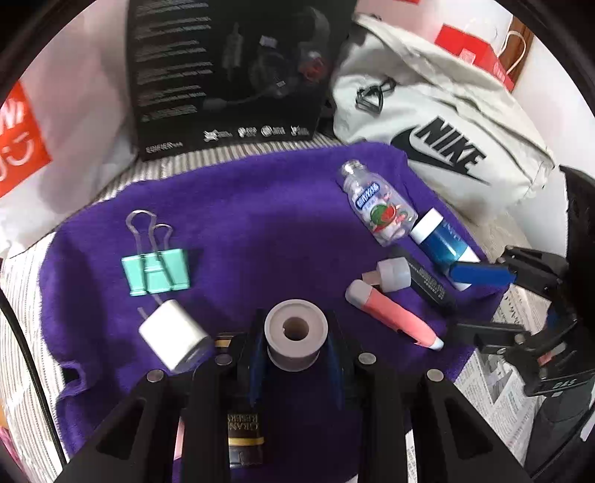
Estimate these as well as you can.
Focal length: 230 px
- How far away does pixel (152, 355) sit from the point where this was shot?
Options: 10.8 cm | 22.2 cm
- 10.8 cm
- How far away does pixel (196, 78) sit from the point where this was shot?
Options: 9.4 cm | 14.4 cm
- 14.4 cm
- How far away does pixel (239, 293) sit from the point where this was shot?
Options: 3.5 cm | 1.7 cm | 14.0 cm | 7.0 cm
- 14.0 cm
- How far away does pixel (270, 108) sit from the point where this was shot?
Options: 9.8 cm | 20.5 cm | 14.2 cm | 29.7 cm
- 20.5 cm
- How far away does pixel (284, 176) sit from the point where this was shot?
Options: 9.8 cm | 18.5 cm
- 18.5 cm
- How far away does pixel (376, 123) sit from the point where this was shot?
Options: 22.7 cm | 49.7 cm
- 22.7 cm
- Tell me the distance from the viewpoint to pixel (454, 298).
Options: 22.7 cm | 15.9 cm
- 15.9 cm
